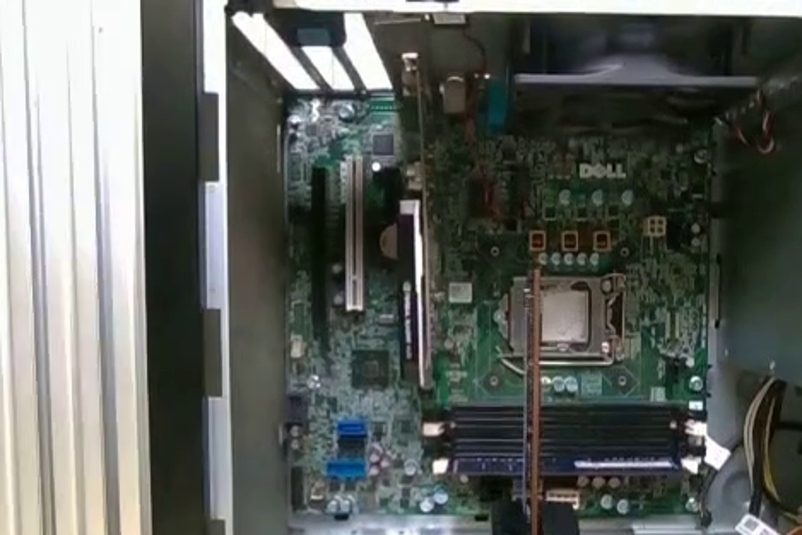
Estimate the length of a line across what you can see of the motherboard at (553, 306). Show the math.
Physical size ~ 24.4 cm
Endpoints: (288, 305), (707, 308)
Apparent size = sqrt((707 - 288)**2 + (308 - 305)**2) = 419 px
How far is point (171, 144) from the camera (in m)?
0.233
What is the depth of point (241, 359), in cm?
32.9
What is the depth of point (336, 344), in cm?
39.4
